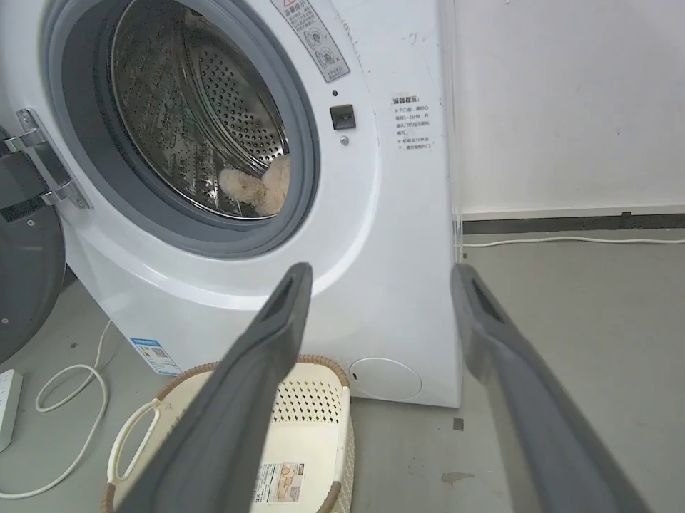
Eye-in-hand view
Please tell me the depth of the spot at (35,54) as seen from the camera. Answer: 0.393 m
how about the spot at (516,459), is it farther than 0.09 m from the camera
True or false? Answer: false
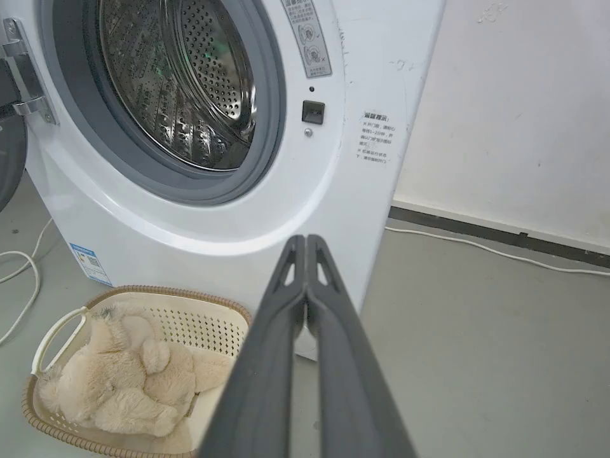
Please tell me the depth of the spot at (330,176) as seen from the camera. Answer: 0.335 m
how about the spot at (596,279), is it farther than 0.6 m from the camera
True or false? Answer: true
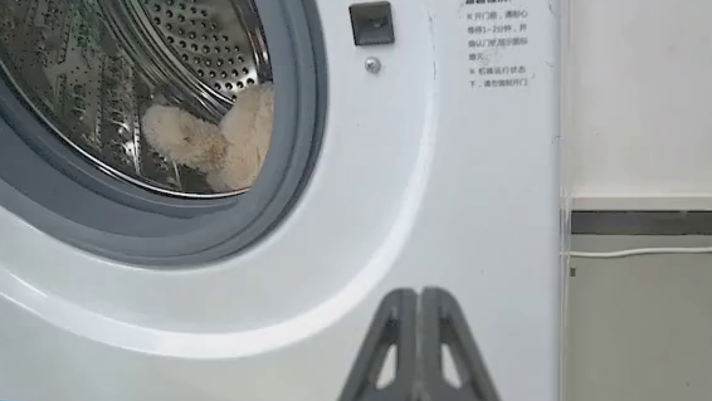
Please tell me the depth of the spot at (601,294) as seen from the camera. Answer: 0.824 m
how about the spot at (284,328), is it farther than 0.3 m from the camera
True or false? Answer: true
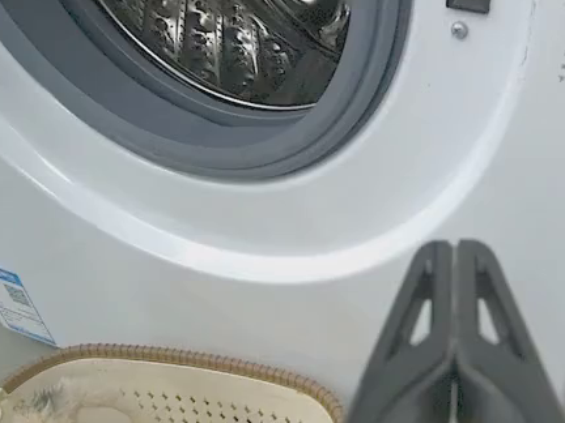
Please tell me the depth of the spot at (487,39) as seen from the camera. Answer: 0.314 m
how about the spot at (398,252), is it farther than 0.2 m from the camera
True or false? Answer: true
